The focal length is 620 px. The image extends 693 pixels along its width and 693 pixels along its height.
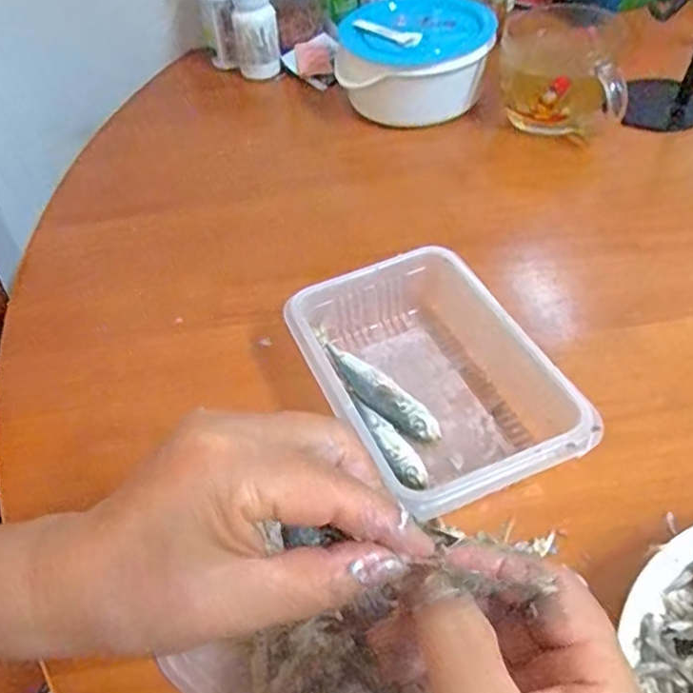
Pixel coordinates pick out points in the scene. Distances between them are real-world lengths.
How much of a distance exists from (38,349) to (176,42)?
63.4 cm

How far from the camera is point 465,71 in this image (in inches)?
24.53

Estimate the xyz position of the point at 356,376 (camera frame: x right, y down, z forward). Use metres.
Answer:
(0.006, 0.021, 0.421)

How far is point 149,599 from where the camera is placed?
0.191m

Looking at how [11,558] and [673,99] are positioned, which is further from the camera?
[673,99]

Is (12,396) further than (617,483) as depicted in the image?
Yes

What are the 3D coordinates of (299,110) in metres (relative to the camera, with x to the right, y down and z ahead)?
(-0.054, -0.265, 0.713)

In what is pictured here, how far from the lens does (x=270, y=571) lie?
200mm

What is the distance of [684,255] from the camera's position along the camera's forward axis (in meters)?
0.505

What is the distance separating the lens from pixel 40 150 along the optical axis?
1015 millimetres

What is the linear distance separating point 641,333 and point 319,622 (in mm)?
314

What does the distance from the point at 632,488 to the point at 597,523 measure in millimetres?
33

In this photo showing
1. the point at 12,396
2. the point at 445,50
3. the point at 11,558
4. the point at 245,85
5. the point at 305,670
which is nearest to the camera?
the point at 11,558

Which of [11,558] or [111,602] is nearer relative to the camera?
[111,602]

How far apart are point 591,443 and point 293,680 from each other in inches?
7.65

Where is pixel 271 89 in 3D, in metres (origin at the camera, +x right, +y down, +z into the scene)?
(-0.091, -0.308, 0.757)

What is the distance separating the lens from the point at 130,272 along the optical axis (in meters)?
0.539

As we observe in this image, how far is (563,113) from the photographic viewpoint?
615mm

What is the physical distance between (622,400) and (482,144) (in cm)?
32.1

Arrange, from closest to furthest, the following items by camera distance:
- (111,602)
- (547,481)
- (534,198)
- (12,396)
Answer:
(111,602)
(547,481)
(12,396)
(534,198)

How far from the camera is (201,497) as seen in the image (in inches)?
7.49

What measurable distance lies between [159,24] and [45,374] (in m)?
0.647

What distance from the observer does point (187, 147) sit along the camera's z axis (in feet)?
2.159
